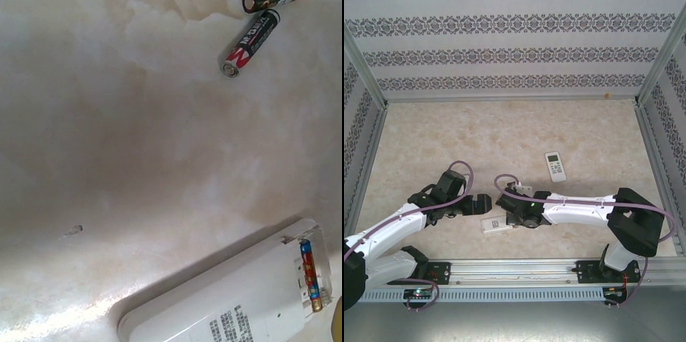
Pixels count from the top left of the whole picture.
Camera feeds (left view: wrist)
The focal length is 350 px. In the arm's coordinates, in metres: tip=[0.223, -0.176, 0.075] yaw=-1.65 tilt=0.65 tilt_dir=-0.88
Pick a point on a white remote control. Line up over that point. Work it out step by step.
White remote control: pixel (233, 313)
Spot straight below the gripper: (85, 260)
Offset right in the image ≈ 0.065 m
Offset up in the image ≈ -0.028 m
Image right, in the arm's axes = (cos(yaw), sin(yaw)) = (cos(-1.65), sin(-1.65)) = (-0.079, -0.997)
Image up, in the arm's axes = (-sin(yaw), cos(yaw)) = (0.997, -0.079)
Move = offset right × image right + offset up × image up = 0.065 × (-0.079, -0.997) + (-0.028) × (0.997, -0.079) = (-0.033, -0.063) m
Target = tip + move = (0.223, -0.176) + (-0.033, -0.063) = (0.190, -0.239) m
Length of the move = √((-0.033)² + (-0.063)²) = 0.071 m
Already lined up (within 0.02 m)? 0.071 ≥ 0.02, so no
